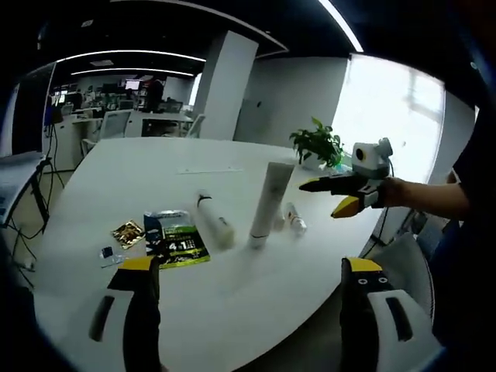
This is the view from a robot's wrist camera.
If your eyes travel down the frame, which of the small bottle located at (297, 224) or the thin white strip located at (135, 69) is the final one they meet?
=> The small bottle.
In image coordinates where x increases rightward, what sign, positive or negative, does the horizontal displacement from the thin white strip to the white tube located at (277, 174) have?
=> Positive.
If the thin white strip started tipping sideways toward the white tube, which side of the thin white strip, left or right as the camera sees it, would need a brace?
=> Right.
Adding atmospheric haze in post, where far objects fade toward gray, which of the small bottle located at (297, 224) or the potted plant would keep more of its original color?
=> The small bottle.
